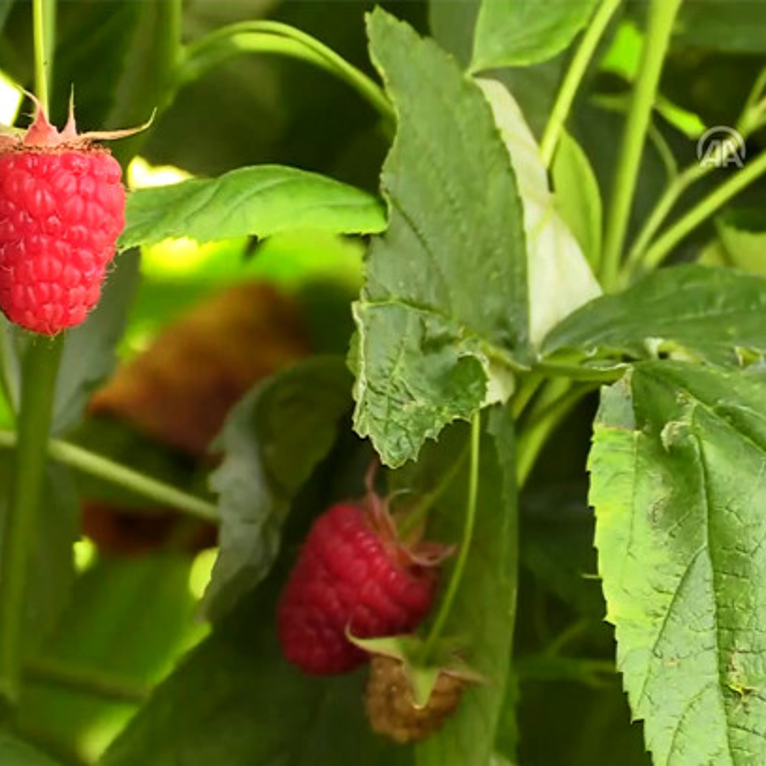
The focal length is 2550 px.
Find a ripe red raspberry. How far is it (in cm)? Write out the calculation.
Location: (44, 221)
Edge pixels: (40, 106), (46, 334)
Apparent size = √((46 − 40)² + (334 − 106)²) = 228 px
True size ≈ 2.8 cm
Distance from the camera = focal length × true size / apparent size = 2550 × 2.8 / 228 = 31.3 cm
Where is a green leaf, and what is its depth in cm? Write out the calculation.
Location: (437, 256)
Edge pixels: (407, 460), (441, 53)
Apparent size = √((441 − 407)² + (460 − 53)²) = 408 px
True size ≈ 5.5 cm
Distance from the camera = focal length × true size / apparent size = 2550 × 5.5 / 408 = 34.4 cm
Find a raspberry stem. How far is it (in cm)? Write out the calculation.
Location: (23, 509)
Edge pixels: (4, 693), (46, 339)
Apparent size = √((46 − 4)² + (693 − 339)²) = 356 px
True size ≈ 5.4 cm
Distance from the camera = focal length × true size / apparent size = 2550 × 5.4 / 356 = 38.7 cm
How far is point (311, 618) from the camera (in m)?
0.366
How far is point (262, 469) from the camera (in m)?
0.390
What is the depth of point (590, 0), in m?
0.365
